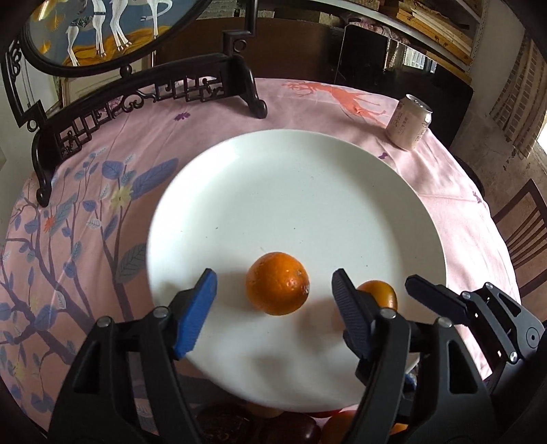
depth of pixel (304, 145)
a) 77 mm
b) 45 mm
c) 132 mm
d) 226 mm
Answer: d)
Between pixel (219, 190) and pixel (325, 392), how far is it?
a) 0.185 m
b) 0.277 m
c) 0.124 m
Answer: a)
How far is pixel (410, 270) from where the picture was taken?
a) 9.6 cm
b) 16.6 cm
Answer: b)
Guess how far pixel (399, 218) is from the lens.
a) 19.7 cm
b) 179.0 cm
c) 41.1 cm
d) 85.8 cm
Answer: a)
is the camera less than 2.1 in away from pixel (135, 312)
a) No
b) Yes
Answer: a)
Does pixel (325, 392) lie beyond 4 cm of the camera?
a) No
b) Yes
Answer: b)
